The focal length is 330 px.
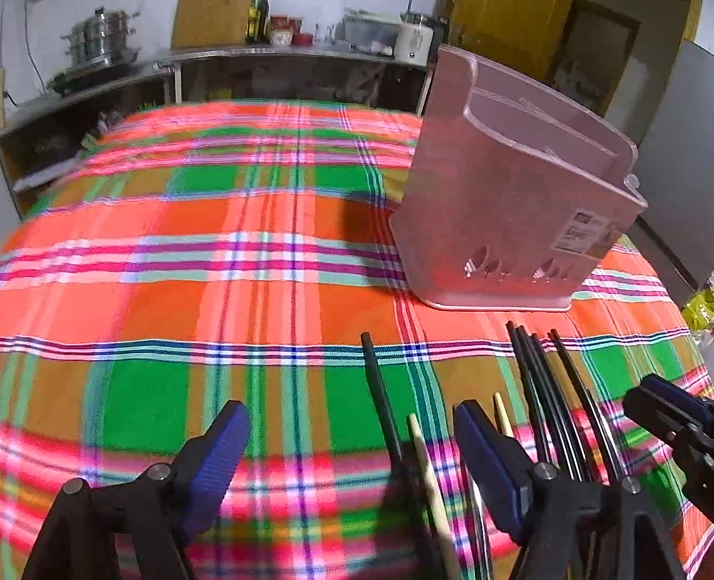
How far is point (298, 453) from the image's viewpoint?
0.410 ft

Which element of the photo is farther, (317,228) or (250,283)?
(317,228)

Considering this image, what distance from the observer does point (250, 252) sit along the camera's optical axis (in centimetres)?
19.4

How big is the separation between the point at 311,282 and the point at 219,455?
120 mm

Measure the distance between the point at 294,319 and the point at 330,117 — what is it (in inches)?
14.51

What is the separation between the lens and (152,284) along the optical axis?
6.40 inches

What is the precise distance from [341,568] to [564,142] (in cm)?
25.8

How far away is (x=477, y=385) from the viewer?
6.41 inches

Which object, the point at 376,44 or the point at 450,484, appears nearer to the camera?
the point at 450,484

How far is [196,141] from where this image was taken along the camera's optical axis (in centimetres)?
28.7

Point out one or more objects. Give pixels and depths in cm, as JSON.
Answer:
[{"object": "pale wooden chopstick", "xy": [429, 483], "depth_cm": 12.4}]

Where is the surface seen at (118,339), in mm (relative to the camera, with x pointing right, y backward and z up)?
(-124, -136, -23)

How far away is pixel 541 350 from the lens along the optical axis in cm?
18.6

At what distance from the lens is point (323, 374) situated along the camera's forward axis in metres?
0.15

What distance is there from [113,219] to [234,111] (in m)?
0.29

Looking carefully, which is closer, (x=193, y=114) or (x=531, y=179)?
(x=531, y=179)

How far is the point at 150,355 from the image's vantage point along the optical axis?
0.445ft

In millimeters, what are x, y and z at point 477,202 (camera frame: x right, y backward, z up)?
(58, -149, 43)
